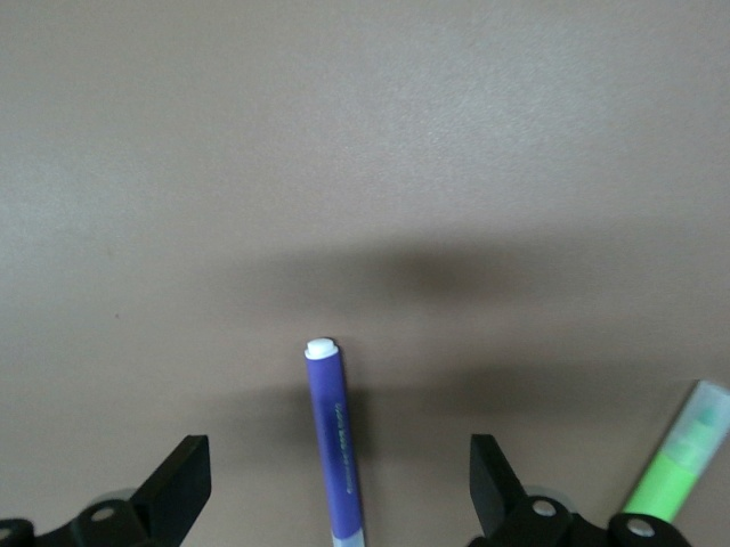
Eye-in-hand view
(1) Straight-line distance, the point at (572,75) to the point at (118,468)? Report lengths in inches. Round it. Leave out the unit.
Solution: 11
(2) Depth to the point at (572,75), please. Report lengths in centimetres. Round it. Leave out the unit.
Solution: 17
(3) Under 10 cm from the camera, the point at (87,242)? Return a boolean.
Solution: False
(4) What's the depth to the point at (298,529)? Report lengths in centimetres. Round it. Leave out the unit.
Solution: 22
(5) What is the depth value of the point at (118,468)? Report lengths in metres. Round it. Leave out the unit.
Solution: 0.24
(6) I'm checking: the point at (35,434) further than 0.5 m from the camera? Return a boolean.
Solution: False
